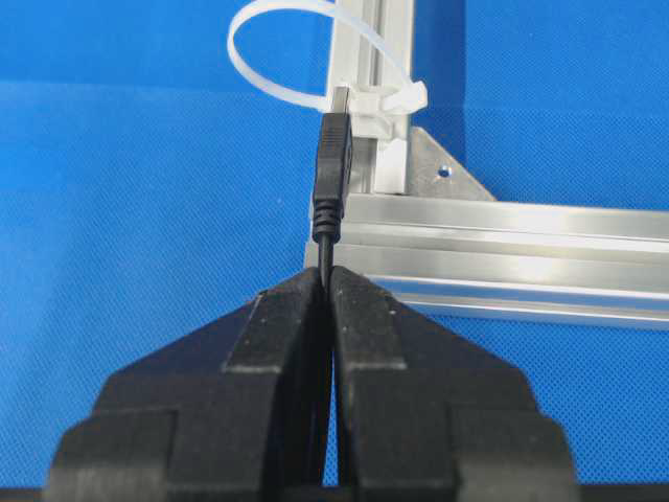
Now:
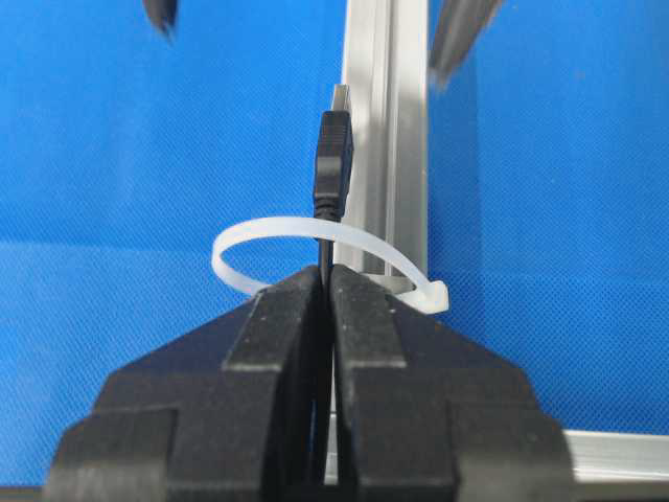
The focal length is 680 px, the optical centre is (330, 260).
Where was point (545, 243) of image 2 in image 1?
[521, 83]
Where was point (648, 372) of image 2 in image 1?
[609, 184]
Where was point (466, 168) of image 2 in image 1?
[453, 24]
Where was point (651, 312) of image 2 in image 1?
[614, 137]
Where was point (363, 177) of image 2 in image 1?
[357, 15]
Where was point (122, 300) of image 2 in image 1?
[150, 130]
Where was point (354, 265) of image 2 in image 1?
[348, 79]
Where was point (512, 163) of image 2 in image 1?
[494, 20]
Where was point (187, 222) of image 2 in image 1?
[206, 69]
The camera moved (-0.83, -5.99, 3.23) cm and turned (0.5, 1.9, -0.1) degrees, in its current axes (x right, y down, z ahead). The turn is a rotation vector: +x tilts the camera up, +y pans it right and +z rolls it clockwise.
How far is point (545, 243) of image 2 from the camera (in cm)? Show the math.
In image 1: (521, 83)
Lens distortion: small
With the camera's turn undone = (521, 83) rotated by (-0.5, -1.9, 0.1) degrees = (497, 91)
Shift in y = 91 − 243 = -152 px
Pixels from centre = 91 − 260 = -169 px
Depth = (focal length × move down − pixels from centre × move ahead) / shift = (680 × (-5.99) − (-169) × 3.23) / (-152) = (-4073.2 − (-545.87)) / (-152) = -3527.33 / (-152) = 23.2 cm
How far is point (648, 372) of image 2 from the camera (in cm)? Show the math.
In image 1: (609, 184)
Lens distortion: small
With the camera's turn undone = (609, 184) rotated by (-0.5, -1.9, 0.1) degrees = (583, 191)
Shift in y = 191 − 372 = -181 px
Pixels from centre = 191 − 260 = -69 px
Depth = (focal length × move down − pixels from centre × move ahead) / shift = (680 × (-5.99) − (-69) × 3.23) / (-181) = (-4073.2 − (-222.87)) / (-181) = -3850.33 / (-181) = 21.3 cm
